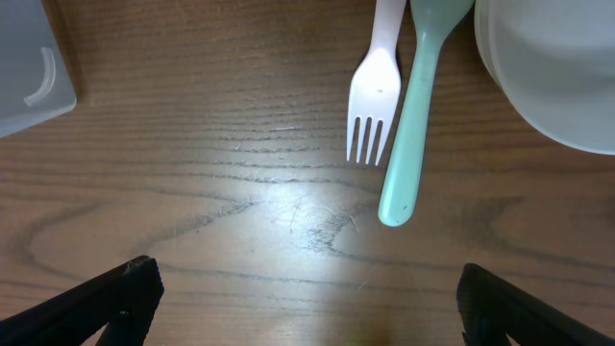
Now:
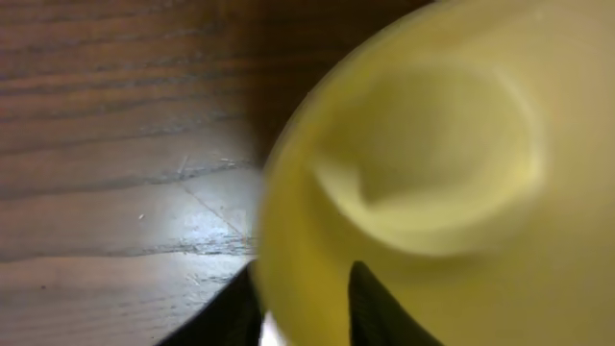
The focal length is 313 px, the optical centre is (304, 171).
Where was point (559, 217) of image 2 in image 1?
out of view
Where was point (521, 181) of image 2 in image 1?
out of view
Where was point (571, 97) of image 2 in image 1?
out of view
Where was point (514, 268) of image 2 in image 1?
out of view
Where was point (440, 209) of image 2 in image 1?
out of view
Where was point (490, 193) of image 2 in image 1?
out of view
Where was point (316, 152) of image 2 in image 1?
out of view
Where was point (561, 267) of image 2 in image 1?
out of view
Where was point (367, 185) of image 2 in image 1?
out of view
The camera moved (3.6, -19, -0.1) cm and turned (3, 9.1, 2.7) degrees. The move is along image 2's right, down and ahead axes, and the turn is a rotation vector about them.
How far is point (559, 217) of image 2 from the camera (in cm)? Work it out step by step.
Match in image 1: out of view, so can't triangulate
Estimated depth ≈ 11.0 cm
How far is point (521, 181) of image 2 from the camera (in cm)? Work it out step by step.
Match in image 1: out of view, so can't triangulate
Estimated depth ≈ 10.9 cm
